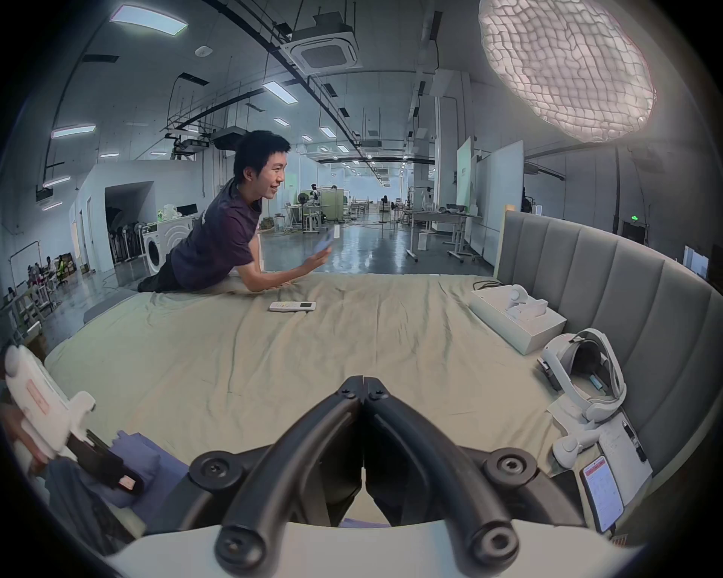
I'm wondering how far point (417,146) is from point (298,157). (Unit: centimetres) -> Close to 407.1 cm.
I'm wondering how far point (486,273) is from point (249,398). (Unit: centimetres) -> Close to 304.1 cm.
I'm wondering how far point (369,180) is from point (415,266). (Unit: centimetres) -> Close to 482.8 cm.
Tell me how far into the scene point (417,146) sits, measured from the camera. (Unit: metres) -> Around 5.942 m.
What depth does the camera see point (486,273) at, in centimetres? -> Approximately 264.6 cm.
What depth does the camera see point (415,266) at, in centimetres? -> Estimated at 288.1 cm.
